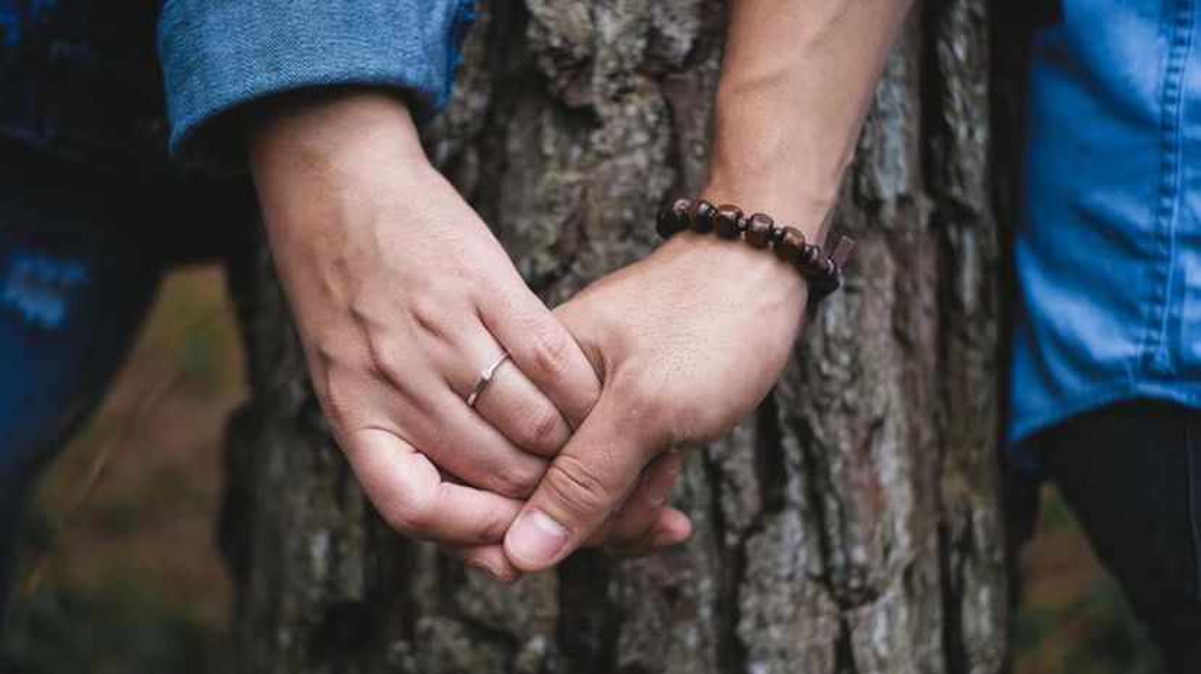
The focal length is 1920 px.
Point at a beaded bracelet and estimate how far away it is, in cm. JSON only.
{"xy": [760, 238], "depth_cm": 70.9}
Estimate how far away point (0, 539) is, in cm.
93.1
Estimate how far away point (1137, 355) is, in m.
0.742
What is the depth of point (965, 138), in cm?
86.0
